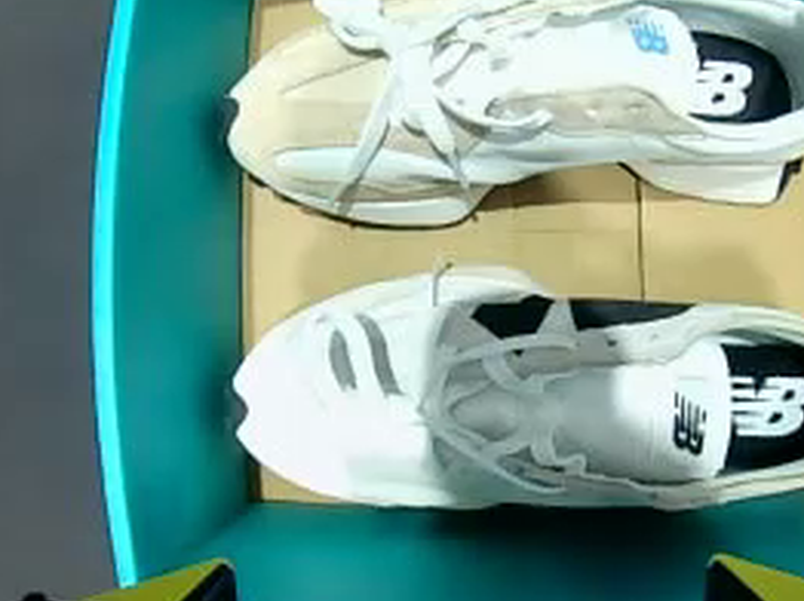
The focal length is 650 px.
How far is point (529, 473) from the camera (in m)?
0.23
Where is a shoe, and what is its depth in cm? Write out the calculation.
Position in the image: (553, 418)
Opposite edges: (575, 506), (577, 301)
Apparent size = √((577 − 575)² + (506 − 301)²) = 205 px
Actual size ≈ 7.9 cm
Distance = focal length × actual size / apparent size = 650 × 7.9 / 205 = 25.0 cm
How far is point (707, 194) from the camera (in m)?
0.32
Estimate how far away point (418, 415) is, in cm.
24.4
